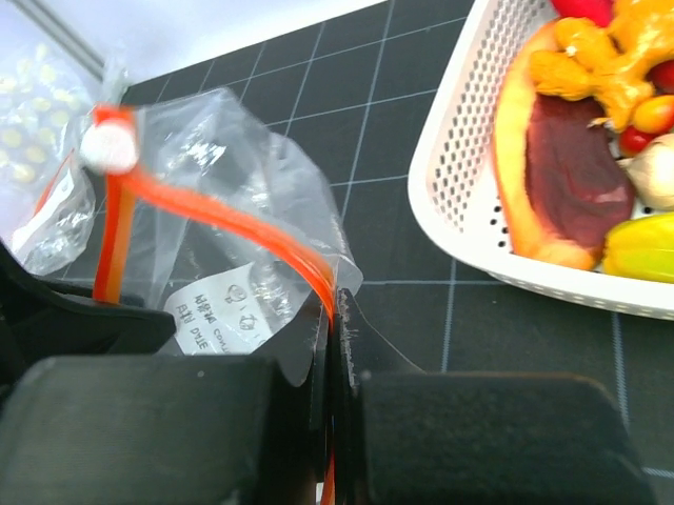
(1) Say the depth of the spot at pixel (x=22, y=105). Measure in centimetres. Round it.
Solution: 64 cm
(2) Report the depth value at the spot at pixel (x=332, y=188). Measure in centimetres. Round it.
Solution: 42 cm
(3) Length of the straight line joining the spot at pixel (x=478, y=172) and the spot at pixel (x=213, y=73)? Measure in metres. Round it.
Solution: 0.50 m
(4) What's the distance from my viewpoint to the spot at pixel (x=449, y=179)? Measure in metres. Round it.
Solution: 0.29 m
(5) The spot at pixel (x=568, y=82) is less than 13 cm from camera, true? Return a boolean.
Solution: false
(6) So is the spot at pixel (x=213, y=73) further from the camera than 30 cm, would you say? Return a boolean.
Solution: true
